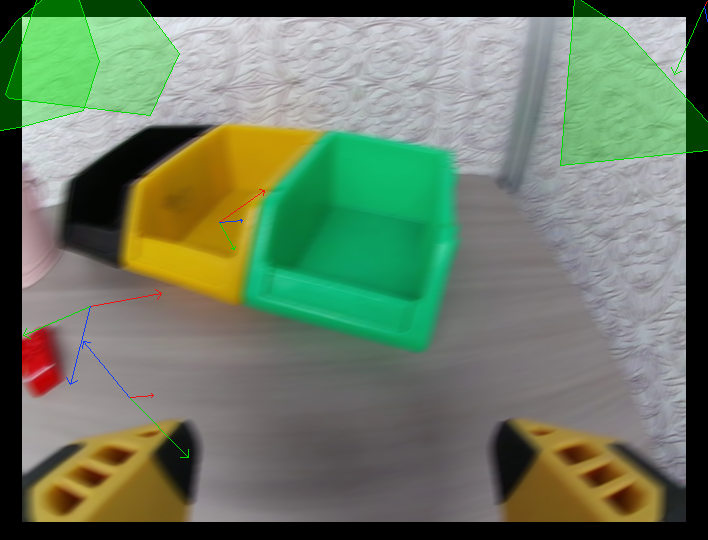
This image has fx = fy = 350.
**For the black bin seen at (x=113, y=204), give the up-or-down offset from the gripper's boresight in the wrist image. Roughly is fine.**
Up 12 millimetres

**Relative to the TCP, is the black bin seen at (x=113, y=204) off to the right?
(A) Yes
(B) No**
(B)

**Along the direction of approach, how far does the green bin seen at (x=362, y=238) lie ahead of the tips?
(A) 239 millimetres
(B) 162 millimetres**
(A)

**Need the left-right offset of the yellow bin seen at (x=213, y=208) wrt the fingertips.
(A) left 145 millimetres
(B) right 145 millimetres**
(A)

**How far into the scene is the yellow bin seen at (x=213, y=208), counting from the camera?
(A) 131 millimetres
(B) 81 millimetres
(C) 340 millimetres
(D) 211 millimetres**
(C)

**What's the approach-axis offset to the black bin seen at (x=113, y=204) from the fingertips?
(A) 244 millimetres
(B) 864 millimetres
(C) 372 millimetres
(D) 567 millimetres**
(A)

